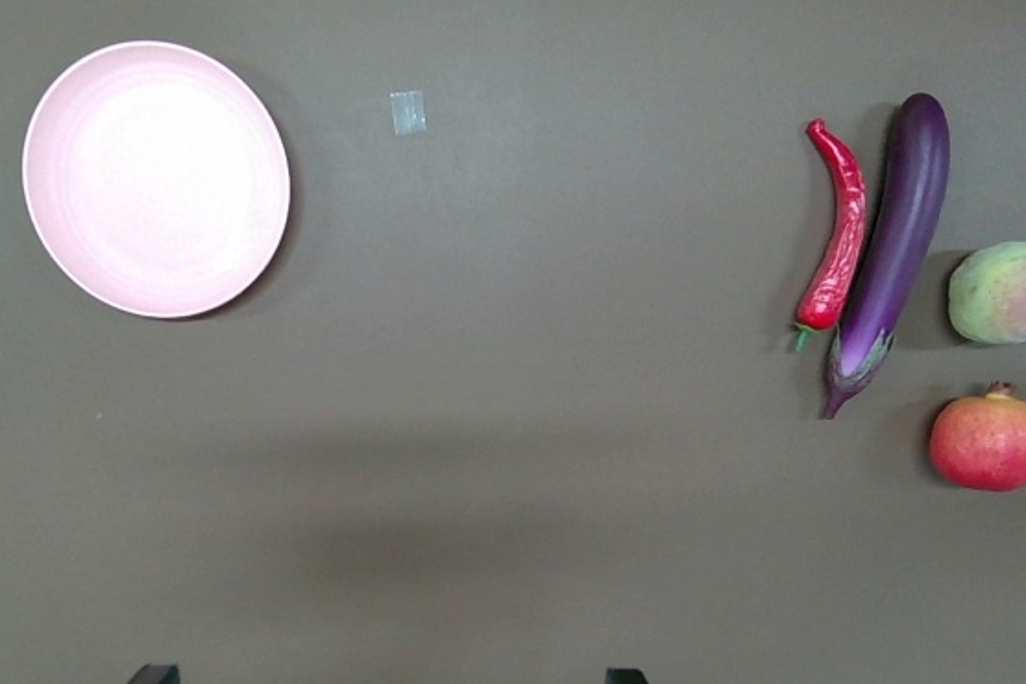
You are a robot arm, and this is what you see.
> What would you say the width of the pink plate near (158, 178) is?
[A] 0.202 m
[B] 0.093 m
A
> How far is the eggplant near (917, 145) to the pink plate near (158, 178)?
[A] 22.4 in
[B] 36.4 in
A
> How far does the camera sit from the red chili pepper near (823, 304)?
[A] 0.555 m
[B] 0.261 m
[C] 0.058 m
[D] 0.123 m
A
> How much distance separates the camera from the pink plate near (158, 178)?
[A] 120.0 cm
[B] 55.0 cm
B
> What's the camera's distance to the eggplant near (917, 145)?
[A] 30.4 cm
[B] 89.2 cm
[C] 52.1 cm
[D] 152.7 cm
C
